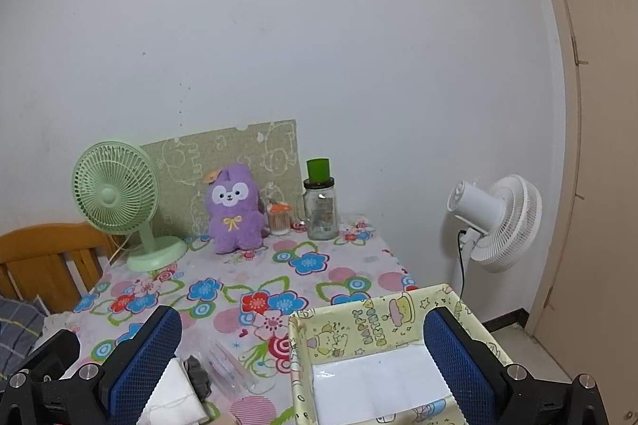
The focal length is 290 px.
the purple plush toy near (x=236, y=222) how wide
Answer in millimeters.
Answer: 126 millimeters.
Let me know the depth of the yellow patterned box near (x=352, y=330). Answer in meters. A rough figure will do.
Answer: 0.32 meters.
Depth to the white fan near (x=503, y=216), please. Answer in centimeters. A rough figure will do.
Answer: 66 centimeters.
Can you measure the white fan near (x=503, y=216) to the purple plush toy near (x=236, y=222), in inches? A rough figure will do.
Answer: 27 inches.
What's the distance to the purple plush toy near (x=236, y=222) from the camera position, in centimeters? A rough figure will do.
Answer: 67 centimeters.
